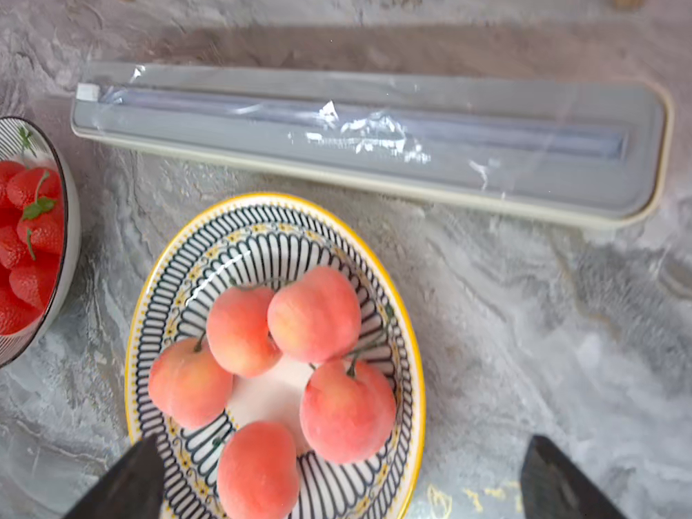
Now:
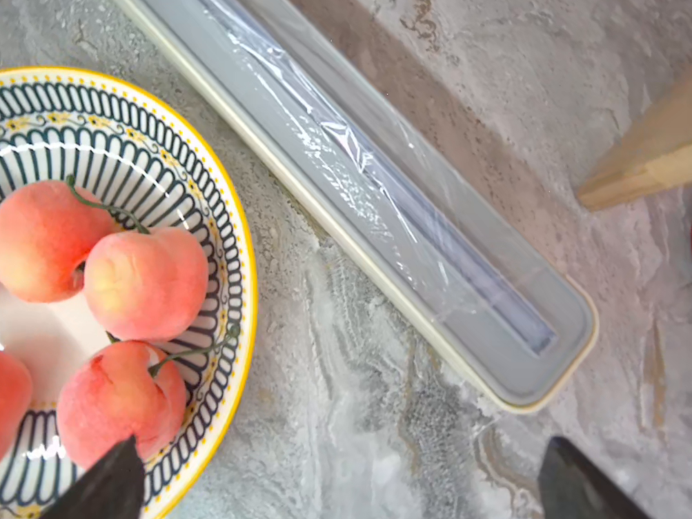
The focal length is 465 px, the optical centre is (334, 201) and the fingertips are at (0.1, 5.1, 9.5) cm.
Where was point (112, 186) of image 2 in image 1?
[266, 270]
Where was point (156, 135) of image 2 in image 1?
[269, 218]
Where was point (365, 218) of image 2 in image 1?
[417, 163]
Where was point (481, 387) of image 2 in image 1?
[591, 221]
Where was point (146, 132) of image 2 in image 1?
[263, 221]
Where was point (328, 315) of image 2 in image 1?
[462, 258]
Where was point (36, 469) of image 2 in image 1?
[327, 493]
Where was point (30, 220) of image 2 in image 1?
[223, 320]
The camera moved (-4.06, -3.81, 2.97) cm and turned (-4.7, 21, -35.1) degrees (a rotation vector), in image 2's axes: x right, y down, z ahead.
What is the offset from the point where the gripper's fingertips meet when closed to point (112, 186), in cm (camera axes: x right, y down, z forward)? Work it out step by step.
In image 1: (266, 270)
Lens distortion: small, but non-square pixels can throw off triangulation
Depth by eye ≈ 24.0 cm
Right of the camera = (x − centre x) × depth ÷ focal length = (112 − 334) × 24.0 ÷ 465 = -11.5 cm
Down from the camera = (y − centre y) × depth ÷ focal length = (186 − 201) × 24.0 ÷ 465 = -0.8 cm
From the fingertips = (right, down, depth) − fingertips = (-11.5, -0.8, 24.0) − (0.1, 5.1, 9.5) = (-11.6, -5.9, 14.5) cm
If I closed now, would that point be between the fingertips? no
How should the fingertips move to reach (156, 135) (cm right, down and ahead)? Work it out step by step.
In image 1: (269, 218)
Lens distortion: small, but non-square pixels can throw off triangulation
Depth by eye ≈ 22.6 cm
Right of the camera ≈ -8.7 cm
Down from the camera ≈ -3.0 cm
From the fingertips = (right, down, depth) − fingertips = (-8.7, -3.0, 22.6) − (0.1, 5.1, 9.5) = (-8.8, -8.1, 13.1) cm
If I closed now, would that point be between the fingertips? no
